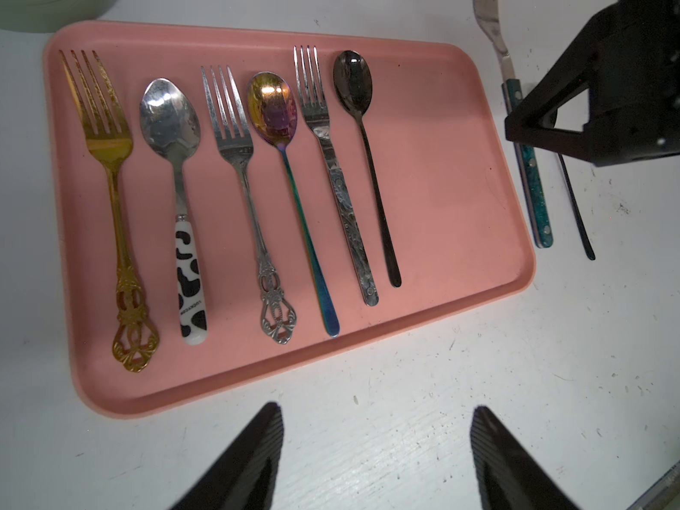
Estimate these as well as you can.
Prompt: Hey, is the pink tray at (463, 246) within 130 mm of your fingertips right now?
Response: No.

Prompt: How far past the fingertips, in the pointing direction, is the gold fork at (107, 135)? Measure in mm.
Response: 161 mm.

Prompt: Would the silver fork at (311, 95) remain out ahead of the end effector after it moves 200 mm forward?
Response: Yes.

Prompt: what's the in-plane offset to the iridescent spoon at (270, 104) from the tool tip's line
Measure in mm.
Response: Left: 90 mm, up: 82 mm.

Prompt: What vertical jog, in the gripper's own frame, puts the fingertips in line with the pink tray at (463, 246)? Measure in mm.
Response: Down: 40 mm.

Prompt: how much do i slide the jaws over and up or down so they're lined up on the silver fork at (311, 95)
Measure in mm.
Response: Left: 64 mm, up: 88 mm.

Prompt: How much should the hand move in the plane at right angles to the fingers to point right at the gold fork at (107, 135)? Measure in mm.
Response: Left: 198 mm, up: 64 mm.

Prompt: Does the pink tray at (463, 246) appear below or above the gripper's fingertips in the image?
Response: Above.

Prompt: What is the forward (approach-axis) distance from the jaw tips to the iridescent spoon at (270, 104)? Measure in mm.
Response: 205 mm.

